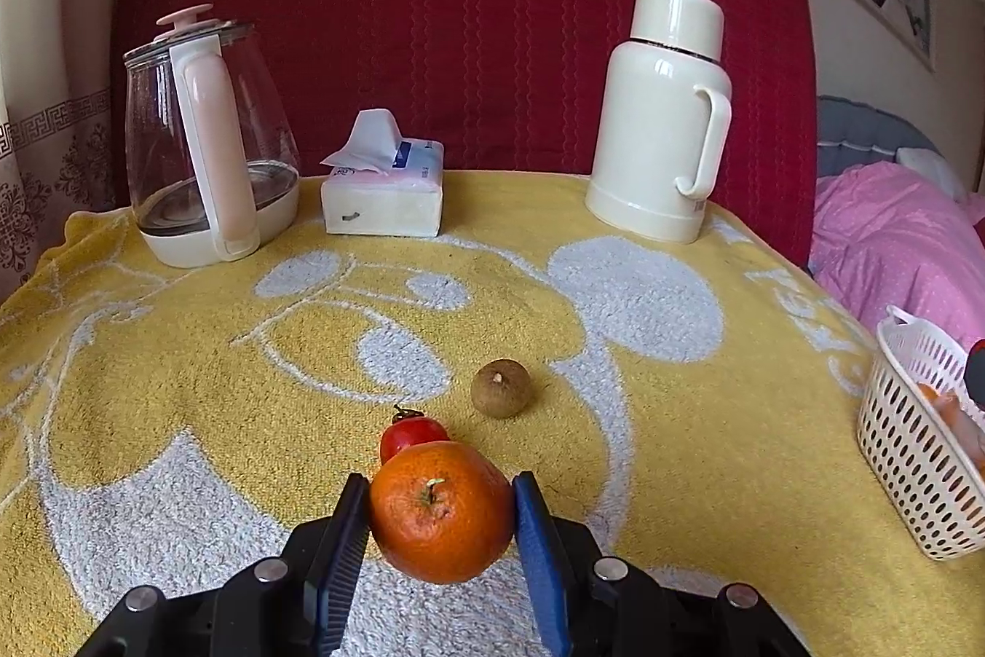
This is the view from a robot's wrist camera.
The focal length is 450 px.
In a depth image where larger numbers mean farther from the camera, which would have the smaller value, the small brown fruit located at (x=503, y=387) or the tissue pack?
the small brown fruit

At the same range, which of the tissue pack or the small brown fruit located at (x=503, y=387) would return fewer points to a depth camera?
the small brown fruit

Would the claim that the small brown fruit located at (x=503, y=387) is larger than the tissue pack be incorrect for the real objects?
yes

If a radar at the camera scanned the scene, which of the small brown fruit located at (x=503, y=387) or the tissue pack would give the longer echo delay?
the tissue pack

